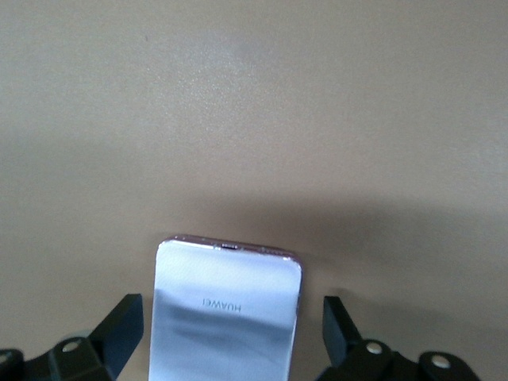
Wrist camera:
Q: Which horizontal and vertical shift centers the end effector on the phone at pixel (226, 313)? Reply in plain English.
A: 0.4 cm left and 0.1 cm down, then it's aligned.
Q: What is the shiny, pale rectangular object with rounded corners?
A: A Huawei smartphone.
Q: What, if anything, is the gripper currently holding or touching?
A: Nothing, as far as can be seen.
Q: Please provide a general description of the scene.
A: A pale, shiny Huawei smartphone is partly visible at the bottom of the view, against a plain beige surface. Two black gripper jaws with metal screws appear on either side of it. A soft shadow falls across the surface and part of the phone.
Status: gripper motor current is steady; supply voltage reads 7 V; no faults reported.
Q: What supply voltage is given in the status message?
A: The supply voltage is 7 V.
